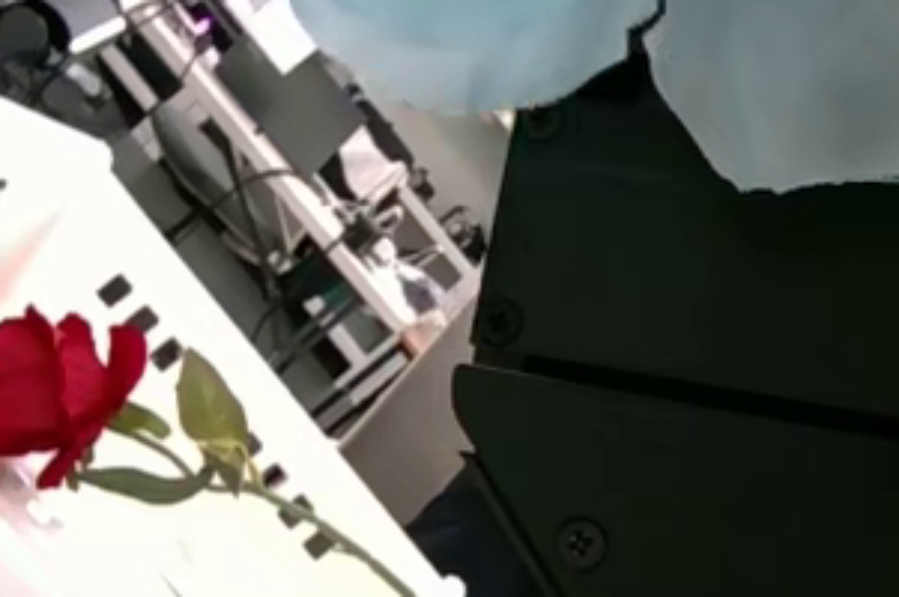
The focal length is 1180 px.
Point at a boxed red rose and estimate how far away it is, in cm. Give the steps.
Location: (43, 383)
Edge pixels: (5, 460), (85, 323)
Size in pixels = √((85 - 5)² + (460 - 323)²) = 159 px
True size ≈ 7.5 cm
Depth = focal length × true size / size in pixels = 1180 × 7.5 / 159 = 55.7 cm
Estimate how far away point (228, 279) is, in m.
3.943
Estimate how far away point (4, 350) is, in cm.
54.5
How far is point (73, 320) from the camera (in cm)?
56.5
